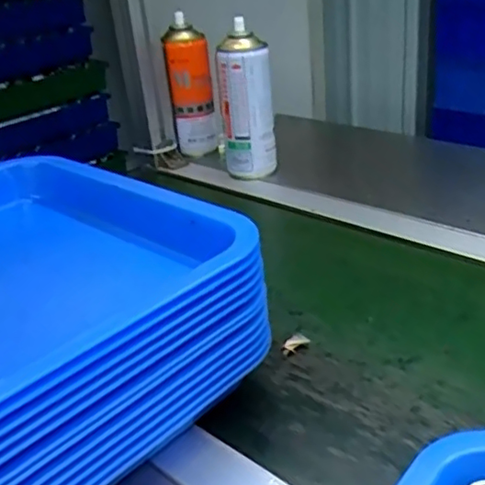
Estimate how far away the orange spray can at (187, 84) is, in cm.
83.8
